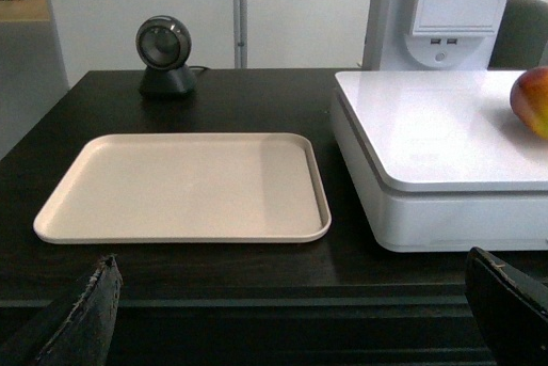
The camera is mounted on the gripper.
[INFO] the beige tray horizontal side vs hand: left
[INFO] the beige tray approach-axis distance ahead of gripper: 35.0 cm
